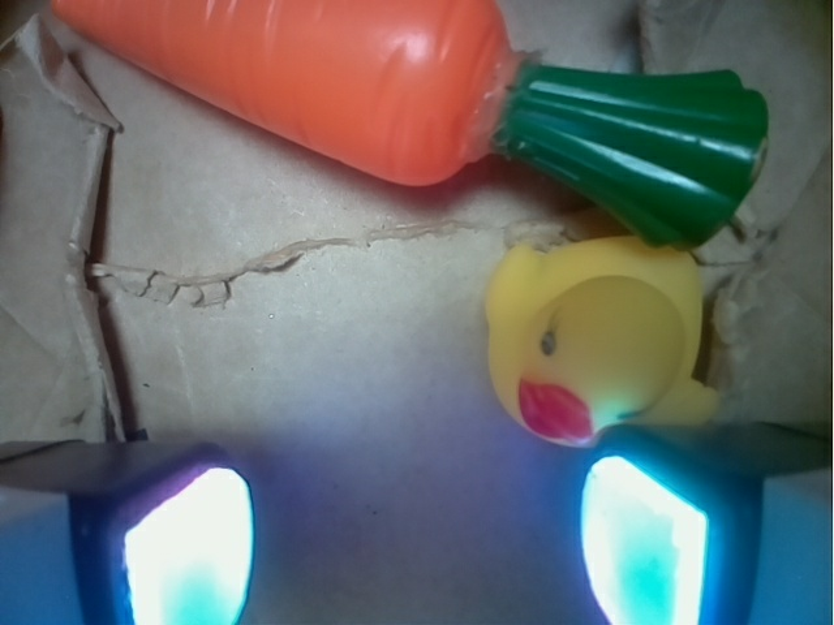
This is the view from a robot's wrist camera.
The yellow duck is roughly 3.3 cm across.
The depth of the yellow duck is 6.2 cm.
